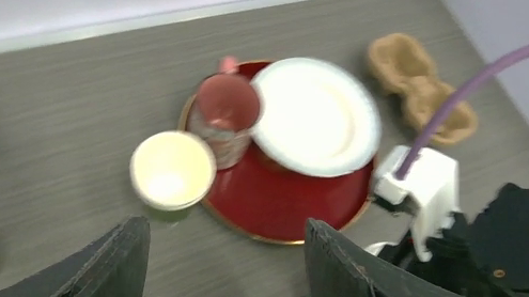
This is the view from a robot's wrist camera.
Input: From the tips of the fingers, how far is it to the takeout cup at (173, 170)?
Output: The gap is 322 millimetres.
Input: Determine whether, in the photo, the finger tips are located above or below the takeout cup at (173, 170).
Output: In the photo, the finger tips are below the takeout cup at (173, 170).
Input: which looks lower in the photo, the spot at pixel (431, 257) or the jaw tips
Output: The spot at pixel (431, 257) is lower in the photo.
